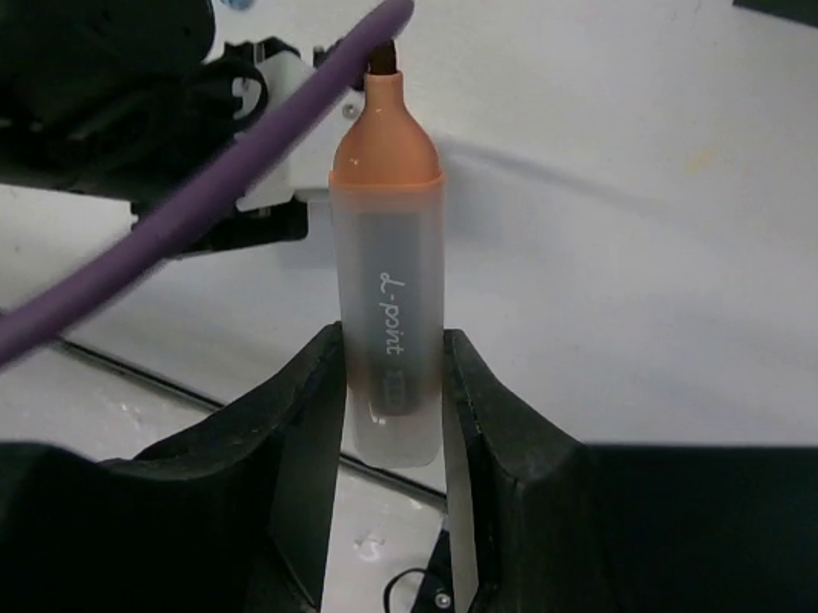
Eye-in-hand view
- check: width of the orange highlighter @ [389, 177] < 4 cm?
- yes
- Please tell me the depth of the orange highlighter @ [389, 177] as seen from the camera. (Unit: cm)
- 11.5 cm
